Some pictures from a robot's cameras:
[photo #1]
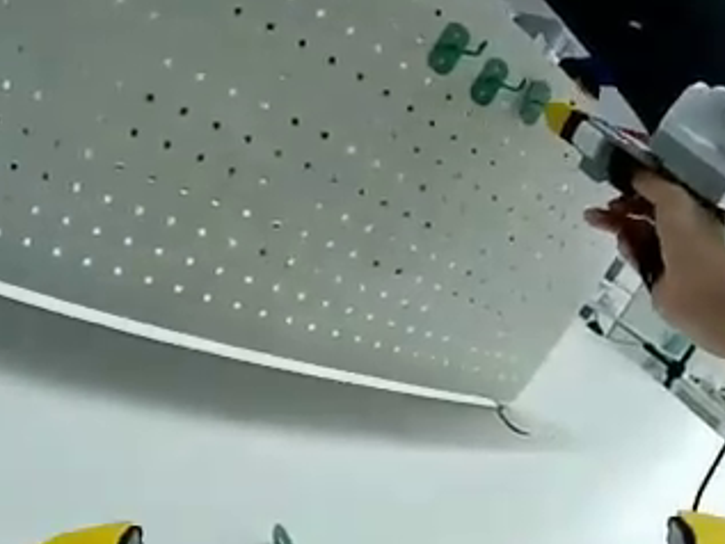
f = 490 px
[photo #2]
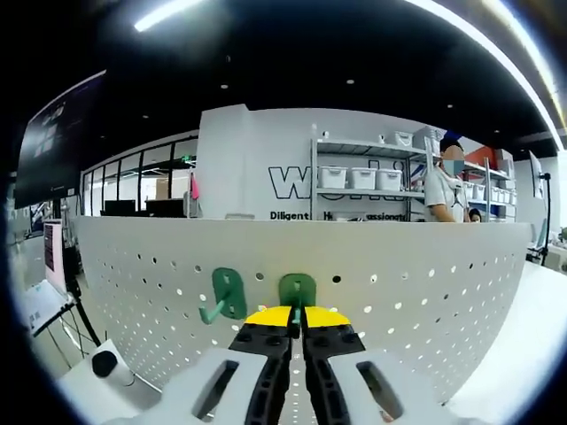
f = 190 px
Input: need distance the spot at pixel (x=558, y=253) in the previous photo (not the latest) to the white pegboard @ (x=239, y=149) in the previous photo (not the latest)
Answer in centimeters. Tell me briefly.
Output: Roughly 36.9 cm.
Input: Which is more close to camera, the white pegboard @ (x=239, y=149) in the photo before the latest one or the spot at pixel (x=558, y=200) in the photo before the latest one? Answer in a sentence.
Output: The white pegboard @ (x=239, y=149) in the photo before the latest one is nearer.
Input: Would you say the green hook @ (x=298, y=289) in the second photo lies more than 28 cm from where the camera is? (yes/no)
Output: no
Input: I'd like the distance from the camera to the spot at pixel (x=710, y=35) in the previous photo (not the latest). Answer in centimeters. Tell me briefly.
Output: Depth: 223.5 cm.
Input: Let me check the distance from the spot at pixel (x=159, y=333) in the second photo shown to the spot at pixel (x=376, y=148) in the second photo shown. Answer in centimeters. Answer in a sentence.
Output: That's roughly 247.4 cm.
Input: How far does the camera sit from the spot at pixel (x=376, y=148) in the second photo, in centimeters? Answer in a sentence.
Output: It's about 207.2 cm away.
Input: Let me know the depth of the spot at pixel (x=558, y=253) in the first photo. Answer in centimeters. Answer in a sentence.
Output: The camera is 51.9 cm from the spot at pixel (x=558, y=253) in the first photo.
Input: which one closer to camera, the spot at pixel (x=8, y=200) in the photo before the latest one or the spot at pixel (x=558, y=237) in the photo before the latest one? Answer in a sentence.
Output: That would be the spot at pixel (x=8, y=200) in the photo before the latest one.
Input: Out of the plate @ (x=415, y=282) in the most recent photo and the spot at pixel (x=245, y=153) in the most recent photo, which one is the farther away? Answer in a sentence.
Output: The spot at pixel (x=245, y=153) in the most recent photo is further away.
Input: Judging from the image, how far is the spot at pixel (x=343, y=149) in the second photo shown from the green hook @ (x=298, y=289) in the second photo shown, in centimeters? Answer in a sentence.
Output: My estimate is 236.5 cm.
